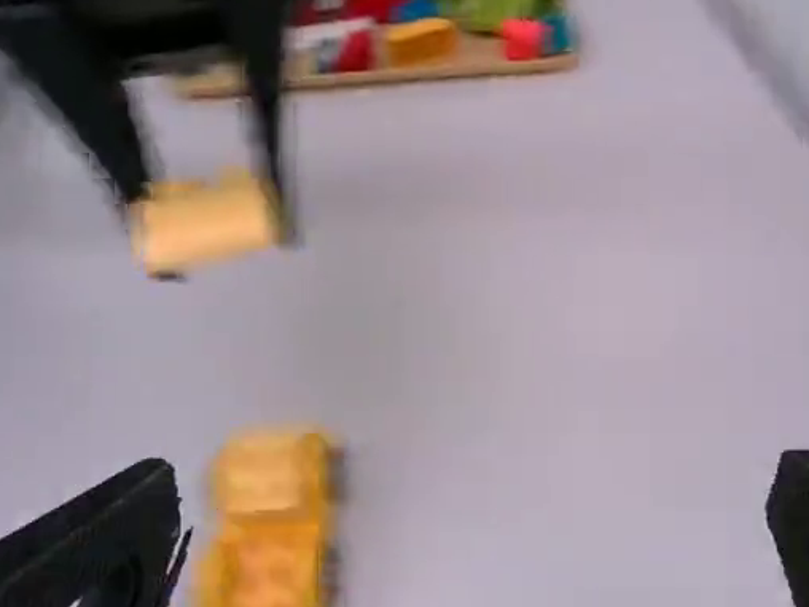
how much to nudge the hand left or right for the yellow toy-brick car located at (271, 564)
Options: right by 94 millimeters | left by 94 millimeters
left by 94 millimeters

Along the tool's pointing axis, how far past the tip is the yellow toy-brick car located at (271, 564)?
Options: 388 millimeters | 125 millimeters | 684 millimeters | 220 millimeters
125 millimeters

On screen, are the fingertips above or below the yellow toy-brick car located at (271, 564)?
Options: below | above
above

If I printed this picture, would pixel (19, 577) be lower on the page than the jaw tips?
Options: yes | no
yes

